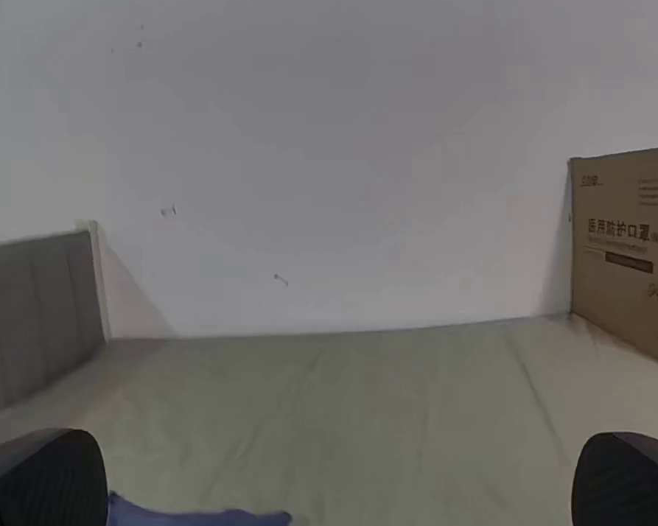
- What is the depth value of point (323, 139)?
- Point (323, 139) appears at a camera distance of 115.4 centimetres.
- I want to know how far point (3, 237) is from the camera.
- By my estimate, point (3, 237) is 121.8 centimetres from the camera.
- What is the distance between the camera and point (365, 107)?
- Point (365, 107) appears at a camera distance of 113.6 centimetres.
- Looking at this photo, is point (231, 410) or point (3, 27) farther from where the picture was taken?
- Of point (231, 410) and point (3, 27), the one farther from the camera is point (3, 27).
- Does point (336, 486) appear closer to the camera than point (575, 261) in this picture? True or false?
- True.
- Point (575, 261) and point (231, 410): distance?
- In the real scene, point (575, 261) and point (231, 410) are separated by 109.4 centimetres, point to point.
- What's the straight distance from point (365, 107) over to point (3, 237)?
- Going straight from point (365, 107) to point (3, 237) covers 133.2 centimetres.
